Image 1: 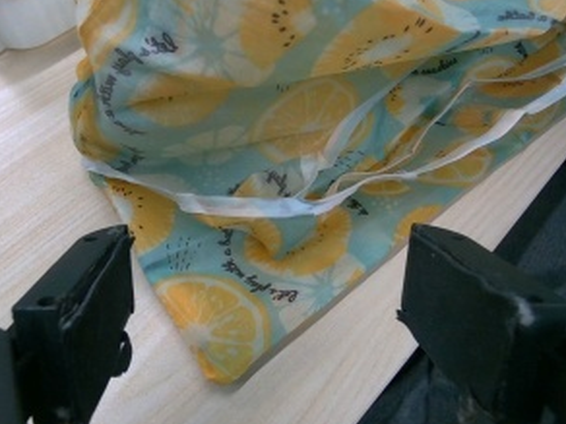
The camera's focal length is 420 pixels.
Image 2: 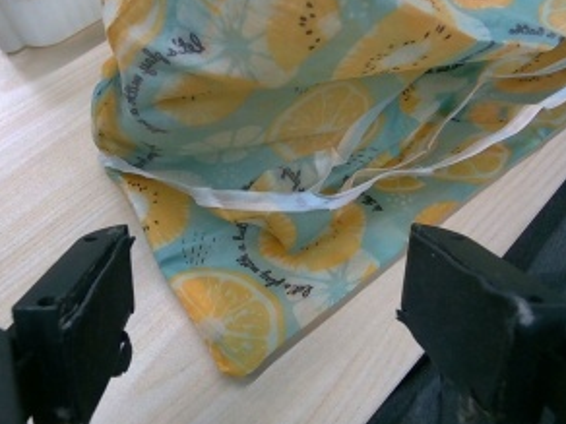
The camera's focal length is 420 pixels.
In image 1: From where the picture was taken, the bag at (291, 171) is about 17.3 centimetres away.
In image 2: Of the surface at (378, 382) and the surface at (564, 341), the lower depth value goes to the surface at (564, 341).
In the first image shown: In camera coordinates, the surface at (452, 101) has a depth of 22.1 centimetres.
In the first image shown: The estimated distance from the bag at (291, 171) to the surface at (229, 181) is 2.6 centimetres.
